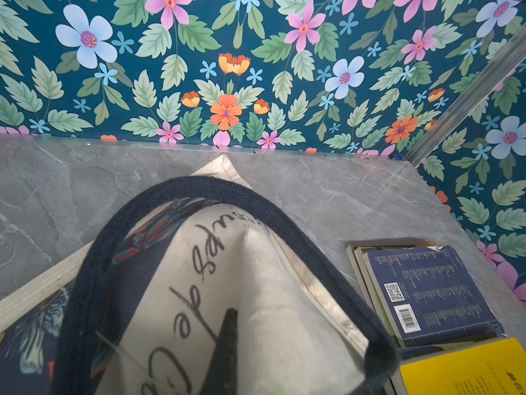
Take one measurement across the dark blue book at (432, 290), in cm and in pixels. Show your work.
True size ~ 15.4 cm
Edge pixels: (428, 247), (438, 343)
Apparent size = sqrt((438 - 428)**2 + (343 - 247)**2) = 97 px
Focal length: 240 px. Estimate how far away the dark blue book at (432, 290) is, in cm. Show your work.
Distance = focal length * true size / apparent size = 240 * 15.4 / 97 = 38.1 cm
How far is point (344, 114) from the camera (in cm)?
58.3
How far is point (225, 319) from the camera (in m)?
0.085
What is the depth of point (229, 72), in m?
0.471
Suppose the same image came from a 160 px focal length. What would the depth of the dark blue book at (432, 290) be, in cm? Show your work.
Distance = focal length * true size / apparent size = 160 * 15.4 / 97 = 25.4 cm
